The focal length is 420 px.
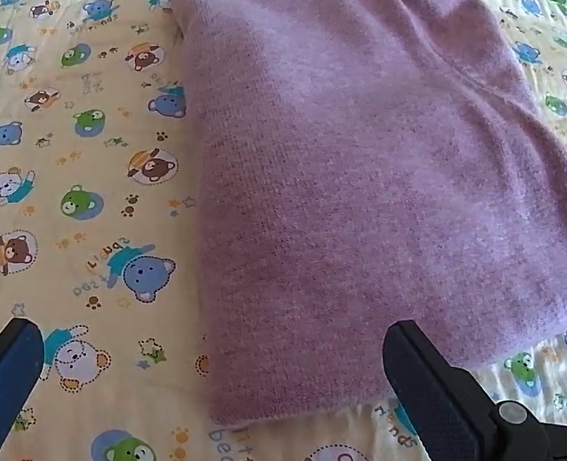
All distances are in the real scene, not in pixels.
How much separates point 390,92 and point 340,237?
10.1cm

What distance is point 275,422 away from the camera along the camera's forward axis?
168mm

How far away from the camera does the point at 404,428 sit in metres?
0.171

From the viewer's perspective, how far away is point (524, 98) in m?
0.233

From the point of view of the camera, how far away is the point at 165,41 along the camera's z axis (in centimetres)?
30.5

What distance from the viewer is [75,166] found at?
240mm

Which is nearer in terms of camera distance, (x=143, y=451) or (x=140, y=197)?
(x=143, y=451)

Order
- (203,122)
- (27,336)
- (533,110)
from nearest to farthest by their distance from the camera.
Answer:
(27,336)
(203,122)
(533,110)

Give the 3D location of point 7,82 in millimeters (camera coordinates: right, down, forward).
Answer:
(-221, -119, 275)

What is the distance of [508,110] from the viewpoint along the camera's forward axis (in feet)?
0.721

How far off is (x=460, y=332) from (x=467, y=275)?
2.6 cm

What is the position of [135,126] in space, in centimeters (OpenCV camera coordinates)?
(-9.8, -6.9, 26.6)

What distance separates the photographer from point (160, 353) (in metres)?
0.182

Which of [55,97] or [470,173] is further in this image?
[55,97]

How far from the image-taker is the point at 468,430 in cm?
7.2

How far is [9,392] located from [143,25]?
0.316 metres

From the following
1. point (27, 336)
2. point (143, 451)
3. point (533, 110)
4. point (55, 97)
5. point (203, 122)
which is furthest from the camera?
point (55, 97)

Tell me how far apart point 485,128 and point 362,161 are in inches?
3.30

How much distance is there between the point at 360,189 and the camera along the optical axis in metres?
0.178

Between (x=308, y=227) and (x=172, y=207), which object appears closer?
(x=308, y=227)

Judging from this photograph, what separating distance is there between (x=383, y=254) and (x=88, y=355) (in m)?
0.138

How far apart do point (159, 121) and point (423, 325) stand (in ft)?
0.680

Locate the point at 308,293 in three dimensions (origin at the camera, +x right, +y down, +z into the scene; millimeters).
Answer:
(10, 25, 164)
